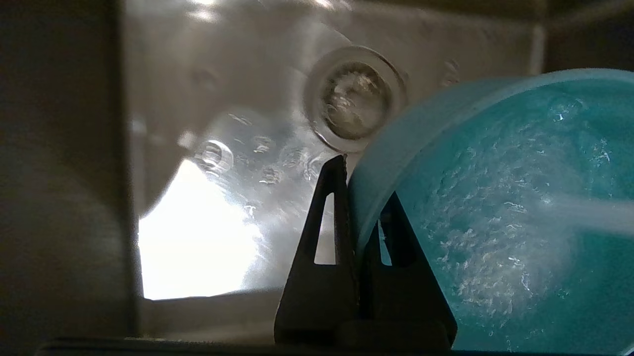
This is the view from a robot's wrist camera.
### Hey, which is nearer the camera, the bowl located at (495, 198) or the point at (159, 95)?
the bowl located at (495, 198)

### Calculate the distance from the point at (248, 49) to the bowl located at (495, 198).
266 millimeters

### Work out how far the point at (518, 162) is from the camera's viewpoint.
141 millimeters

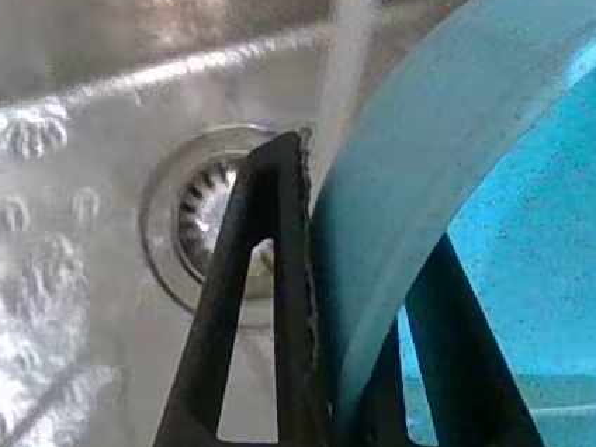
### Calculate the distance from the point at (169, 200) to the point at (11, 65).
109 millimeters

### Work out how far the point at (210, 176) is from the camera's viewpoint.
504 millimeters

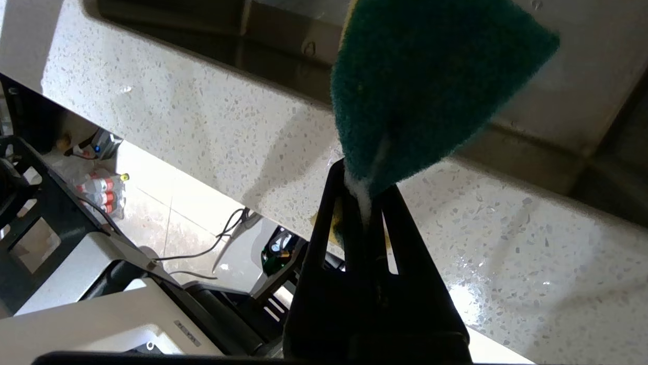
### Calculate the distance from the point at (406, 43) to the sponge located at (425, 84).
12 millimeters

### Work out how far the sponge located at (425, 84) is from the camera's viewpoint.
90 millimeters

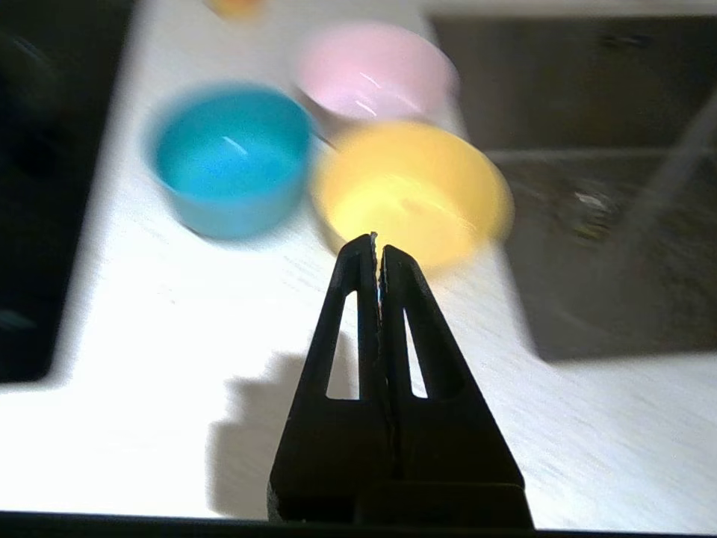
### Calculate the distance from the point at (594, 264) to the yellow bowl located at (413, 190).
139 millimeters

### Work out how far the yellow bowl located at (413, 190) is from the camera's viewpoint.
375 millimeters

